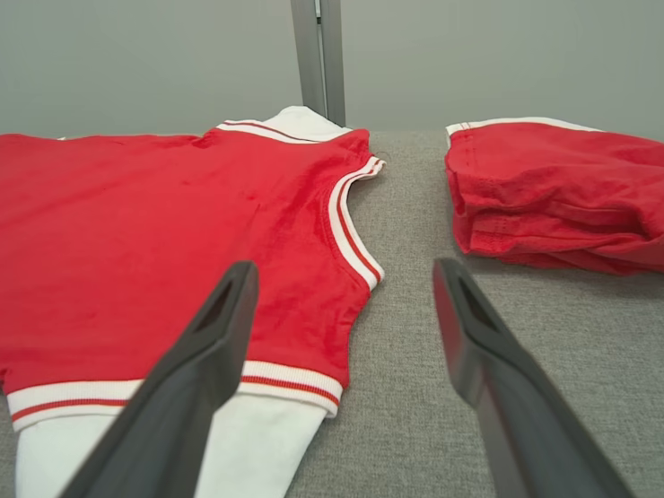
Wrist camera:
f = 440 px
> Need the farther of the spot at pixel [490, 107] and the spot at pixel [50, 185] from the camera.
The spot at pixel [490, 107]
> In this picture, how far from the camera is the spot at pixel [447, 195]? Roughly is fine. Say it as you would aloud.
Thirty-three centimetres
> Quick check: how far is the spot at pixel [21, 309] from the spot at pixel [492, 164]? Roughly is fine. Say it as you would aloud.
Twenty-eight centimetres
